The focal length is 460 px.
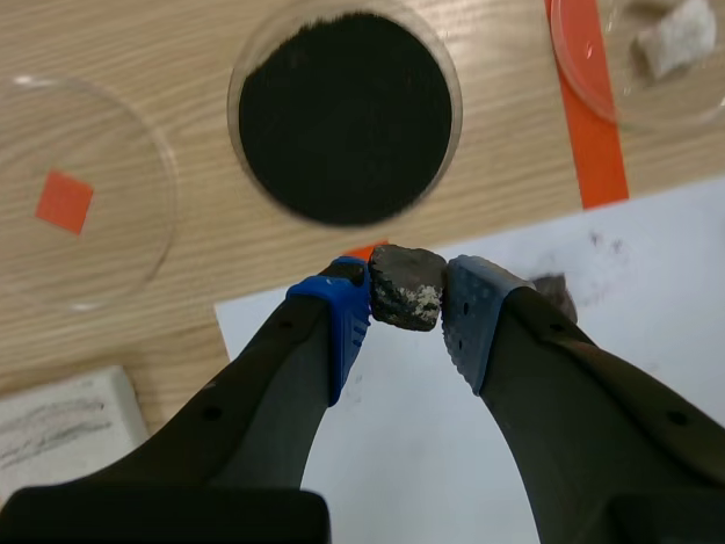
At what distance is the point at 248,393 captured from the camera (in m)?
0.08

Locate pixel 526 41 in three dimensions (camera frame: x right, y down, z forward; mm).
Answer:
(66, -93, 183)

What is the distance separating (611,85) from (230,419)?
19.3cm

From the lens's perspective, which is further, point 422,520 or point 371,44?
point 422,520

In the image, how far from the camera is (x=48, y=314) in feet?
0.63

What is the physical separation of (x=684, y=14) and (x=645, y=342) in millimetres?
129

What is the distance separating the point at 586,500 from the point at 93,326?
19.1 centimetres

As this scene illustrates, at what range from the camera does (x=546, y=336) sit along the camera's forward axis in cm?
9.8

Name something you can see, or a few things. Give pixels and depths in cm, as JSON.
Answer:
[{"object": "white paper", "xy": [457, 458], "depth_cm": 19.9}, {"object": "small dark mineral", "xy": [407, 288], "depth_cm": 13.6}, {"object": "red square", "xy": [74, 203], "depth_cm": 18.8}]

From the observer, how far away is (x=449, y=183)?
0.617 ft

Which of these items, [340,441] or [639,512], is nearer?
[639,512]

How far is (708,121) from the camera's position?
0.611ft

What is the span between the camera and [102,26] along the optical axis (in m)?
0.18

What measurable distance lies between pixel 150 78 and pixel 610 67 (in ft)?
0.61

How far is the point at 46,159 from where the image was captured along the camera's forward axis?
7.33 inches

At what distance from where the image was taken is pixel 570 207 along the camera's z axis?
7.45 inches

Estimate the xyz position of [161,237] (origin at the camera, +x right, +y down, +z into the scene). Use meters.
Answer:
(-0.083, -0.014, 0.189)

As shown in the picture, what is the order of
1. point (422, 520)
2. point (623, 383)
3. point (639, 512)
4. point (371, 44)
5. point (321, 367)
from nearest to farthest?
1. point (639, 512)
2. point (623, 383)
3. point (321, 367)
4. point (371, 44)
5. point (422, 520)
